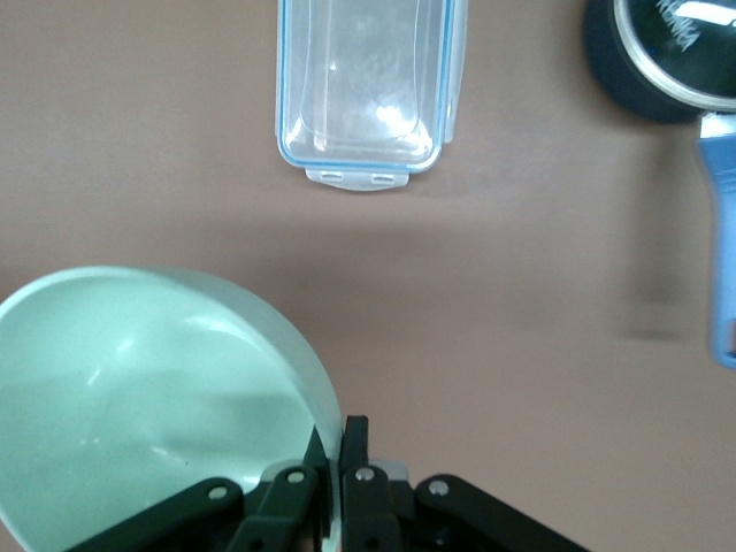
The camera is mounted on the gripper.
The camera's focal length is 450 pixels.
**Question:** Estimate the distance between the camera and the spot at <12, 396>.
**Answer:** 15.8 centimeters

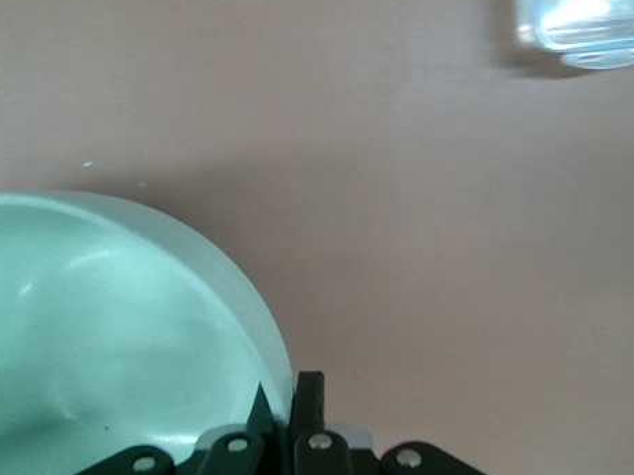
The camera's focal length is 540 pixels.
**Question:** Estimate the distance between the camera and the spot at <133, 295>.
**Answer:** 19.8 centimeters

